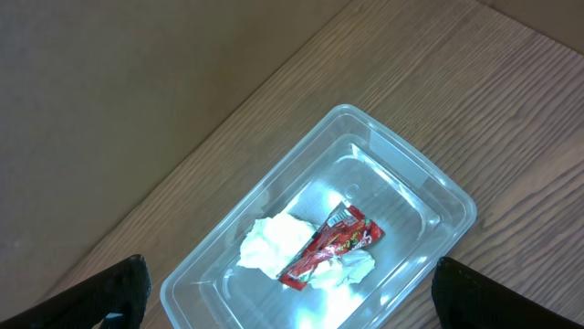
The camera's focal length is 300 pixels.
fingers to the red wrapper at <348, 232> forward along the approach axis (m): 0.223
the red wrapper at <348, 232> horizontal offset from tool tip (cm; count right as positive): 7.0
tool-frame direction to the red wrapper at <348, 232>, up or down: down
